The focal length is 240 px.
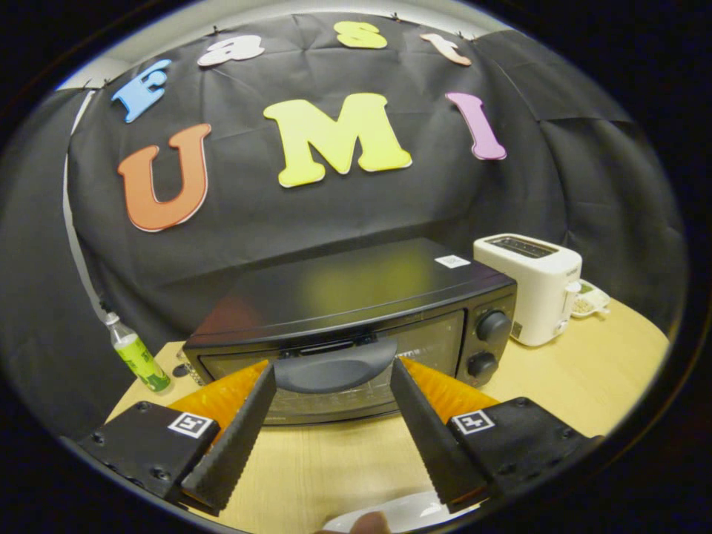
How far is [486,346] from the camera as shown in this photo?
0.211 meters

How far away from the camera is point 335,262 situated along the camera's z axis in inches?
13.34

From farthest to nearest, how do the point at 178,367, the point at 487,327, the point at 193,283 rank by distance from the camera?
1. the point at 193,283
2. the point at 178,367
3. the point at 487,327

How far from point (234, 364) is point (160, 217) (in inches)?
21.27

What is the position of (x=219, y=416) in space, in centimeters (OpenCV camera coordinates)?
(-5.5, 7.1, 7.0)

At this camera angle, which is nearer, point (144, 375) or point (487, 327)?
point (487, 327)

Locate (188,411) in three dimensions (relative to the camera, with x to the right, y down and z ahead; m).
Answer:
(-0.069, 0.070, 0.066)

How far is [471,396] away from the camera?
8.9cm

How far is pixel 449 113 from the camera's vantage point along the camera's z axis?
0.555 m

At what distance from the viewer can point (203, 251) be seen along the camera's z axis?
0.496m

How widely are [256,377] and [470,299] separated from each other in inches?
6.73

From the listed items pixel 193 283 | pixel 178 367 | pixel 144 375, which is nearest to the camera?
pixel 144 375

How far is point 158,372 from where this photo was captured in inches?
11.49

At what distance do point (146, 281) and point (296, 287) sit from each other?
20.79 inches

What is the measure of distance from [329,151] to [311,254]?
11.61 inches

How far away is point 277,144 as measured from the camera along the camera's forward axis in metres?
0.506

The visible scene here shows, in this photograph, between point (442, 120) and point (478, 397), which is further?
point (442, 120)

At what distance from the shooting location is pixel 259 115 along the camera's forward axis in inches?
19.13

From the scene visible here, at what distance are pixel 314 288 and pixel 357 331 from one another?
0.093 metres

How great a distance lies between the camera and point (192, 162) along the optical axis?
46.1 centimetres

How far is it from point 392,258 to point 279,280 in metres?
0.148

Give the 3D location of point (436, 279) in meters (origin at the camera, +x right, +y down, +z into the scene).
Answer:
(0.078, 0.014, 0.226)
